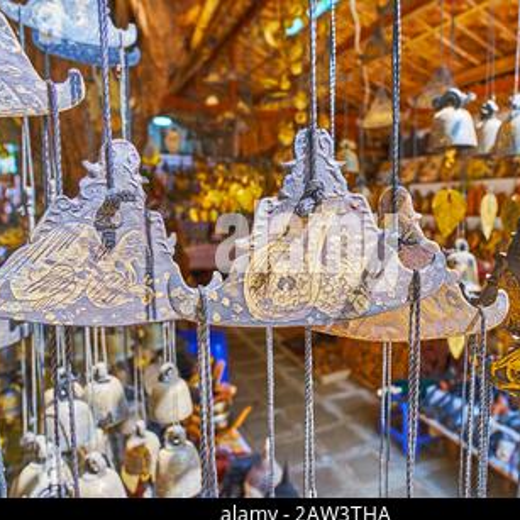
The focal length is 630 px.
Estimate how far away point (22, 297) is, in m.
0.49
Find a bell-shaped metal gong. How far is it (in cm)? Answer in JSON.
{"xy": [314, 254], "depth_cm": 51.9}
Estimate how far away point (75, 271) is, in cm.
49.7
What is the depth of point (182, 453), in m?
0.84
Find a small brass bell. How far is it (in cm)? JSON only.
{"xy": [65, 419], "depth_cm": 82.0}
